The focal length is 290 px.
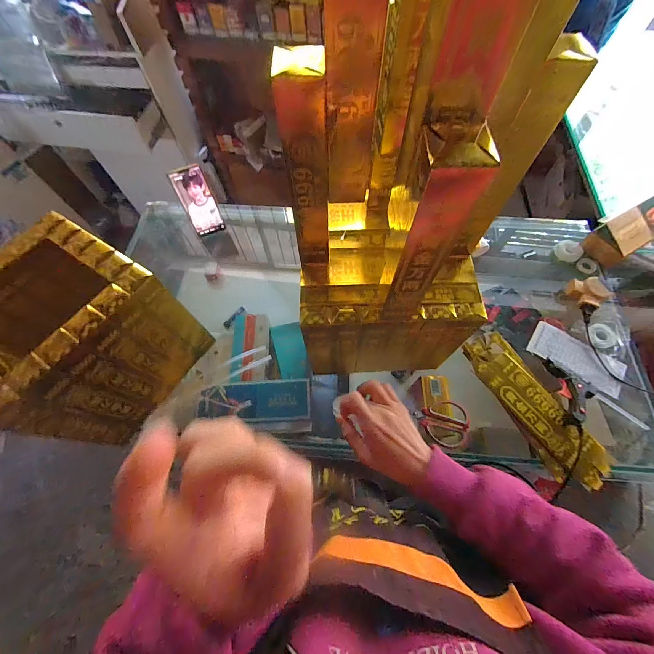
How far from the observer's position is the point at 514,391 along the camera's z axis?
0.547 m

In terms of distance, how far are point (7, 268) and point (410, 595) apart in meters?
0.650

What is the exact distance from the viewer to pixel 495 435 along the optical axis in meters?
0.611

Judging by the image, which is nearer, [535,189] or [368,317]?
[368,317]

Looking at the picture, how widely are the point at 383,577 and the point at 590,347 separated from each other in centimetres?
63.2

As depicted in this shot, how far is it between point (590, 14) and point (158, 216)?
61.64 inches

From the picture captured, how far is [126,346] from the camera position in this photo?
43.1 centimetres

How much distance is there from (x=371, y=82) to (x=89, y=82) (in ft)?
5.000

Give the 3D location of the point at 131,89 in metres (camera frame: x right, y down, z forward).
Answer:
(-0.774, -0.941, 1.173)

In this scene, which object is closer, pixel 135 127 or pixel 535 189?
pixel 535 189

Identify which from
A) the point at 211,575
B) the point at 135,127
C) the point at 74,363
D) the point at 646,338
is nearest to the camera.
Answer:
the point at 211,575

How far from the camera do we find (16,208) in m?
1.187

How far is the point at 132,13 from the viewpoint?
97.3 cm

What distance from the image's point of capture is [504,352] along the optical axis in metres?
0.585

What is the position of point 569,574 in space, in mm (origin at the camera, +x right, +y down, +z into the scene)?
(223, 228, 264)

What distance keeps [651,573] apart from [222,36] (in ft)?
8.542

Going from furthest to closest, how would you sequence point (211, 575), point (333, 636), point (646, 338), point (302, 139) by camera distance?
point (646, 338) → point (302, 139) → point (333, 636) → point (211, 575)

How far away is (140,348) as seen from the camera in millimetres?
455

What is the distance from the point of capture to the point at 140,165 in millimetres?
1355

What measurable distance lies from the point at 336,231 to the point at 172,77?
1288 millimetres

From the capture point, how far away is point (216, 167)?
1.527 m

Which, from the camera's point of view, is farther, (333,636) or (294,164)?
(294,164)

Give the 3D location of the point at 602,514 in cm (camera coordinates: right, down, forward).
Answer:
(111.7, 76.0, 116.0)
